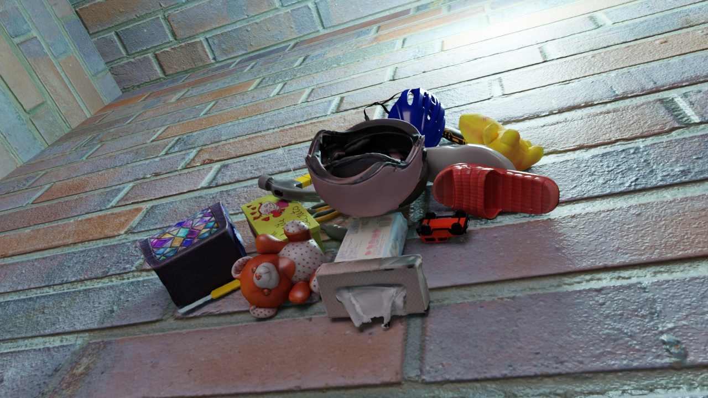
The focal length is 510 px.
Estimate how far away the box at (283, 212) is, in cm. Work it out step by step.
Edge pixels: (243, 212), (319, 226)
Real size parallel to the image plane ~ 17.2 cm
Size in the image = sqrt((319 - 243)**2 + (226 - 212)**2) = 77 px
Depth = focal length * real size / size in the image = 510 * 17.2 / 77 = 113.9 cm
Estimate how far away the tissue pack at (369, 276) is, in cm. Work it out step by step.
Edge pixels: (320, 294), (427, 282)
Real size parallel to the image plane ~ 17.8 cm
Size in the image = sqrt((427 - 320)**2 + (294 - 282)**2) = 108 px
Depth = focal length * real size / size in the image = 510 * 17.8 / 108 = 84.1 cm
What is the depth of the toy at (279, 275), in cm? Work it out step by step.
Edge pixels: (240, 291), (322, 251)
Real size parallel to the image plane ~ 17.2 cm
Size in the image = sqrt((322 - 240)**2 + (291 - 251)**2) = 91 px
Depth = focal length * real size / size in the image = 510 * 17.2 / 91 = 96.4 cm
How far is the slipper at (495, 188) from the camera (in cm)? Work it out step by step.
Edge pixels: (432, 184), (557, 204)
Real size parallel to the image plane ~ 24.1 cm
Size in the image = sqrt((557 - 432)**2 + (204 - 184)**2) = 127 px
Depth = focal length * real size / size in the image = 510 * 24.1 / 127 = 96.8 cm
